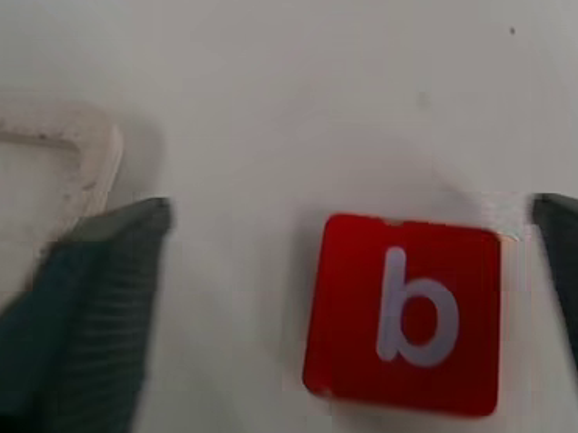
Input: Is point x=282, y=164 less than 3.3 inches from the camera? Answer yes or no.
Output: No.
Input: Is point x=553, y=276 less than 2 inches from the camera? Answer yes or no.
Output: No.
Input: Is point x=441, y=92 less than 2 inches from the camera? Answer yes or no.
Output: No.
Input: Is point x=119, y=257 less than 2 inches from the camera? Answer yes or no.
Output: No.
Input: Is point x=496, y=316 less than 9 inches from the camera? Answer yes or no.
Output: Yes.
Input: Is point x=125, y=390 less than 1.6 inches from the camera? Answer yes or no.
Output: No.
